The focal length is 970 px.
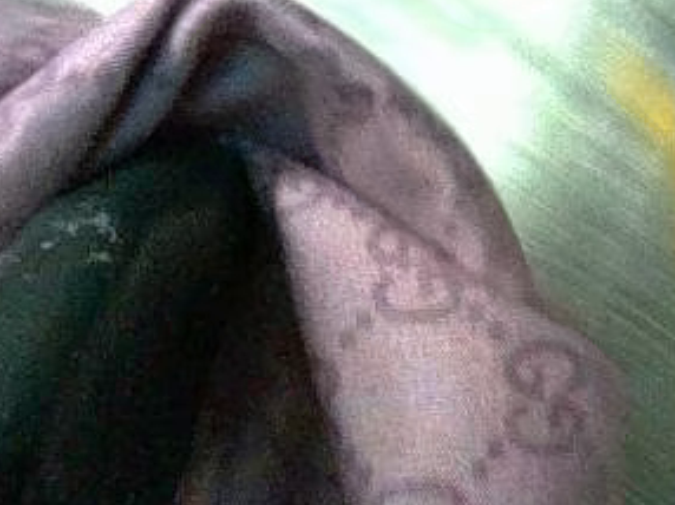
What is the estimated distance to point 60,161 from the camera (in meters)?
0.08

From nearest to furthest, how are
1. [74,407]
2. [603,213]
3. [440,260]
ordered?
[74,407] → [440,260] → [603,213]

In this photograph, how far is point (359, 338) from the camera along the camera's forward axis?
87 millimetres

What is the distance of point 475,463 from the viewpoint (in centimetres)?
7.9

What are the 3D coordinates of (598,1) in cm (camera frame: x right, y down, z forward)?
(4.9, -4.8, 17.6)

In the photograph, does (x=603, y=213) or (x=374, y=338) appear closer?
(x=374, y=338)

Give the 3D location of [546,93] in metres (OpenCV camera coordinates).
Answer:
(0.038, -0.029, 0.170)

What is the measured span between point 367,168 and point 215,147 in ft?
0.05

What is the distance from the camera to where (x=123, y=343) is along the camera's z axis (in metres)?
0.07

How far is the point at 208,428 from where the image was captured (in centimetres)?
9.6

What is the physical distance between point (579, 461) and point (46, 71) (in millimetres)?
55

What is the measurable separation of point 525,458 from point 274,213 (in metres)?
0.03

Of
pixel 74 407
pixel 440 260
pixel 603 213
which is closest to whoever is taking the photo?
pixel 74 407

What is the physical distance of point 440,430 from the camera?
81 millimetres

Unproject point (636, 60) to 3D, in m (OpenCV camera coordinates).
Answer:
(0.056, -0.036, 0.175)

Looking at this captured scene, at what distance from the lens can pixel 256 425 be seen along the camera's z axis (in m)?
0.10

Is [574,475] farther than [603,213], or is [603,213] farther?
[603,213]

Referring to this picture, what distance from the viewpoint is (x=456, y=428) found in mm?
81

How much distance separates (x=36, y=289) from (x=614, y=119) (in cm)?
12.5

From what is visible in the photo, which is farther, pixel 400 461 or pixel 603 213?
pixel 603 213

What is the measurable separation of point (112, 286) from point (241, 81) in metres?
0.03

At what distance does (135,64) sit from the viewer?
8.5 centimetres

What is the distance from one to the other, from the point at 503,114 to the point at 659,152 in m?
0.03
